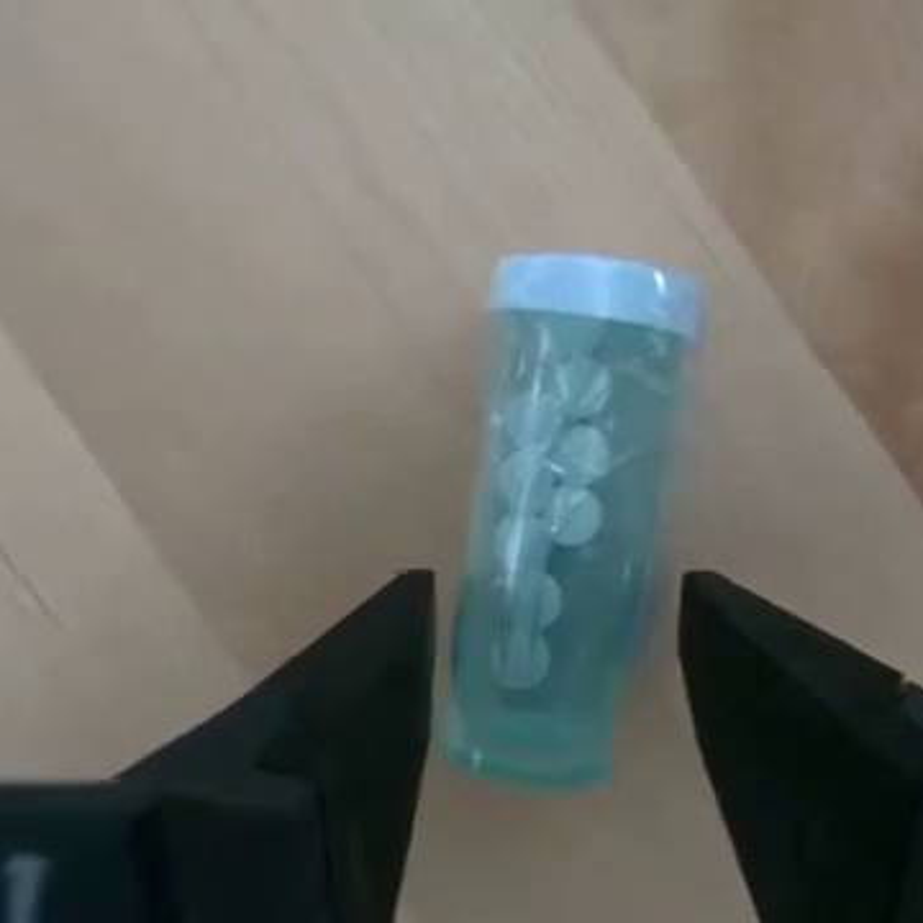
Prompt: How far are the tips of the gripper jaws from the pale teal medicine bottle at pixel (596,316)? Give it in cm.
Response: Around 3.8 cm to the pale teal medicine bottle at pixel (596,316).

